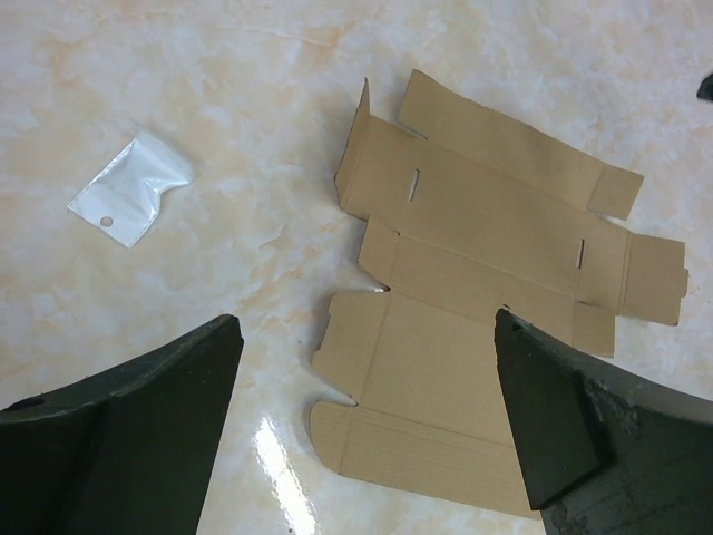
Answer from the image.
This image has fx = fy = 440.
Prompt: I need to know which of the spot at pixel (390, 430) and the spot at pixel (364, 68) is farther from the camera.
Response: the spot at pixel (364, 68)

Prompt: Tell me which of the spot at pixel (442, 428) and the spot at pixel (115, 331) is more distant from the lens.
Response: the spot at pixel (442, 428)

Prompt: How distant is the spot at pixel (115, 331) from the spot at pixel (442, 428)?
Response: about 249 millimetres

Prompt: Estimate the camera's range to the spot at pixel (510, 336).
Response: about 131 millimetres

Prompt: Tell me the distance between the camera and the spot at pixel (333, 146).
Response: about 358 millimetres

Prompt: What's the depth to the spot at pixel (566, 245)?
Response: about 408 millimetres

